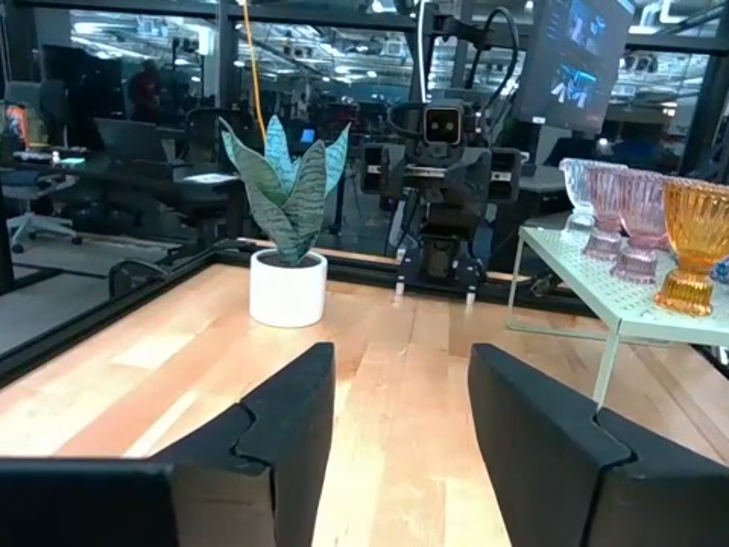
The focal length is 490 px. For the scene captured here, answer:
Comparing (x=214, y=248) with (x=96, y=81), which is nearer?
(x=214, y=248)

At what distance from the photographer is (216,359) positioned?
19.83 inches

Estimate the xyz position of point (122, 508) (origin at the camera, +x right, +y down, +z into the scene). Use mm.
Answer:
(-18, 17, 35)

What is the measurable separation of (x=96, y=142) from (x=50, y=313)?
889mm

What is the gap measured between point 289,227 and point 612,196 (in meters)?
0.337

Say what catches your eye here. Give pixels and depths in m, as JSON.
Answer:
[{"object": "monitor", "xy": [580, 61], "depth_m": 1.271}]

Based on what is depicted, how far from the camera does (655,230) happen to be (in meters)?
0.417

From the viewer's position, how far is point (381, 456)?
0.384 m

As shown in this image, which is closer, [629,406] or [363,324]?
[629,406]

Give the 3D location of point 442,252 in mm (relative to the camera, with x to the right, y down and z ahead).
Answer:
(118, -31, 747)

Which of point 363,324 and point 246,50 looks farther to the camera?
point 246,50

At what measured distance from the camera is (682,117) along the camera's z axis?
316.6cm

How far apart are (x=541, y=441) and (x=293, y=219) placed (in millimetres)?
512

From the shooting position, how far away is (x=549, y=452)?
0.232 feet

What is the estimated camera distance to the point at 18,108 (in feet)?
7.609

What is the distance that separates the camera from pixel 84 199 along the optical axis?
365.8 centimetres

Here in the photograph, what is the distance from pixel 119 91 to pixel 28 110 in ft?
3.682

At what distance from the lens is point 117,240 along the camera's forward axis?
3.718 metres
